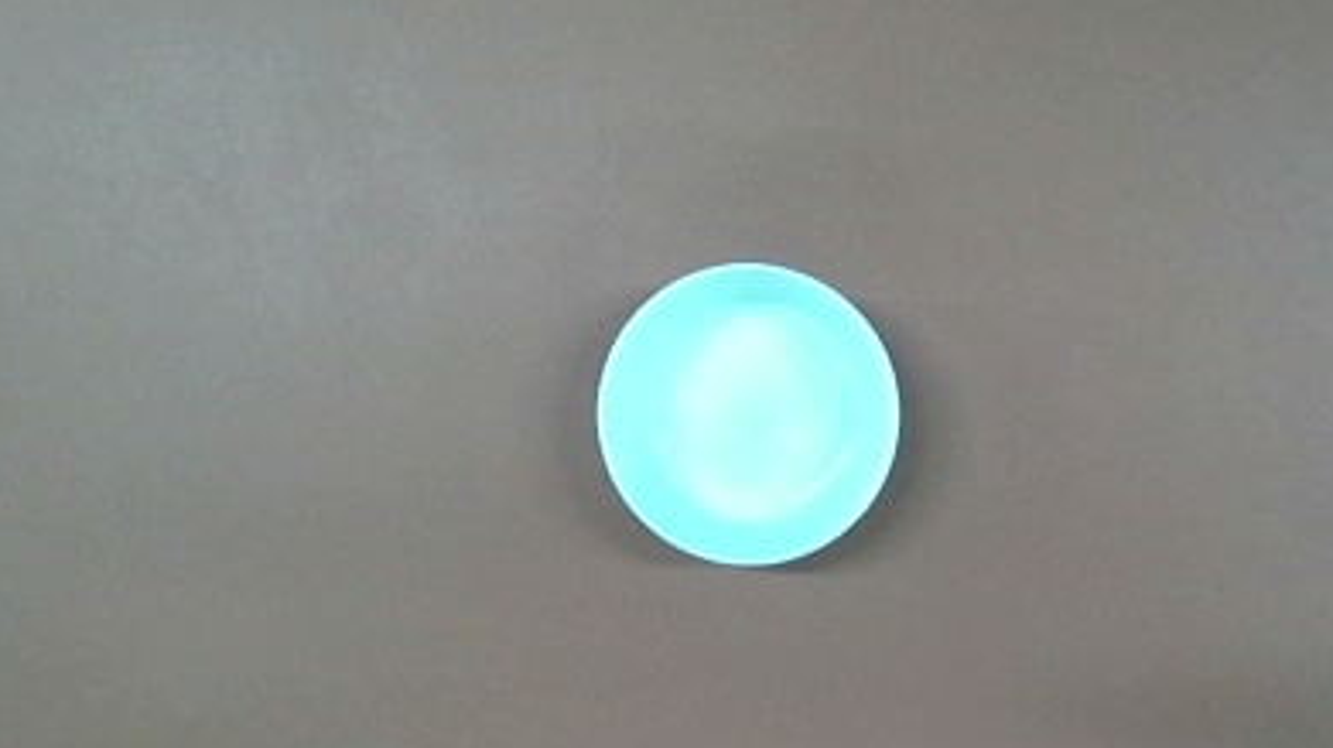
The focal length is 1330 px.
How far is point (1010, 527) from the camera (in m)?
0.576
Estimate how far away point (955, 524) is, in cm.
57.6
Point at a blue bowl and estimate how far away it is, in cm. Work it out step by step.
Pixel: (746, 418)
Opposite edges: (596, 414), (904, 414)
Span in the image = 904 − 596 = 308 px
True span ≈ 12.5 cm
Distance = focal length × true span ÷ span in the image = 1330 × 12.5 ÷ 308 = 54.0 cm
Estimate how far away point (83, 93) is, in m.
0.559
